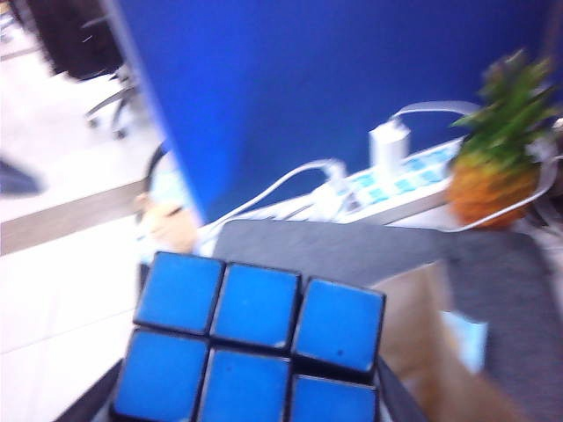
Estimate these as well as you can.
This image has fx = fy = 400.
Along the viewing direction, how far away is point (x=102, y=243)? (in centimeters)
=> 168.9
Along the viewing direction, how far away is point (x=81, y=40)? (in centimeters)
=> 140.3
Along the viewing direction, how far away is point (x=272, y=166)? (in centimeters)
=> 57.2
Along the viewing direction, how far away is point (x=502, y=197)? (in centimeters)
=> 48.2
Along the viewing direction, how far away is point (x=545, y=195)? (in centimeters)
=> 50.2
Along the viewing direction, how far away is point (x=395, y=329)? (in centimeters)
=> 19.8
